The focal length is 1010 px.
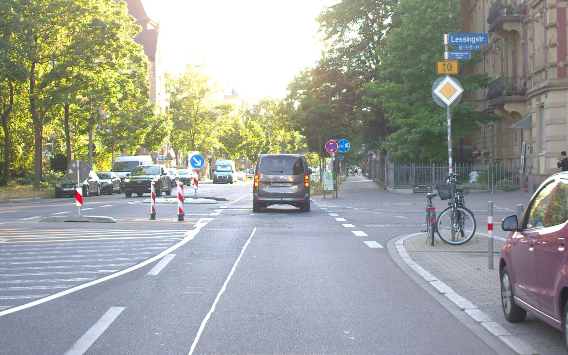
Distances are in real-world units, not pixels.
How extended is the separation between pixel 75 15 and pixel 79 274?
143 feet

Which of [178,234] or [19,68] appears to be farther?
[19,68]

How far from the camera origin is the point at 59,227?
2308cm

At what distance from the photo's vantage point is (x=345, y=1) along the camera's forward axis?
6226 centimetres

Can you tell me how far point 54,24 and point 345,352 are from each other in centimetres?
4909

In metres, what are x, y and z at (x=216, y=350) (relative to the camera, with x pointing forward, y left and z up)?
(8.23, 0.54, -1.42)

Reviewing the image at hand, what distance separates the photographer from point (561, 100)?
1533 inches

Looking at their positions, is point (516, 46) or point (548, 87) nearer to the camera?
point (548, 87)

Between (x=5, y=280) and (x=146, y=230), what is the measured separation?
969 cm

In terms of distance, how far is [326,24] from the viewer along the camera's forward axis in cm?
6341

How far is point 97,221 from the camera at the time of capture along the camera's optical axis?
2595 cm

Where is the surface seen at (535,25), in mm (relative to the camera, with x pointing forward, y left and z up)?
(44766, -11189, 6510)

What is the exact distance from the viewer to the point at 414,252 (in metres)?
17.3

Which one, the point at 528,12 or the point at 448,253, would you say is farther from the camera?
the point at 528,12

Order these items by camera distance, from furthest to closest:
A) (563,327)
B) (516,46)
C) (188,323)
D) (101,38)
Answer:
1. (101,38)
2. (516,46)
3. (188,323)
4. (563,327)

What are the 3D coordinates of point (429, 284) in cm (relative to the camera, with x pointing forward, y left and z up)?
(1291, -188, -139)

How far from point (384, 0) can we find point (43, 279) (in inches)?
1751

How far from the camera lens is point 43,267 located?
14.4 m

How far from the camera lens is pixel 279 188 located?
105ft

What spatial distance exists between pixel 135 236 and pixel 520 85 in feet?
104

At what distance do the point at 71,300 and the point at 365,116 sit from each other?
57555mm

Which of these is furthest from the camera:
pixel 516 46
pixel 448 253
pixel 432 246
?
pixel 516 46

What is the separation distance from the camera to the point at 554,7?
39.9 m
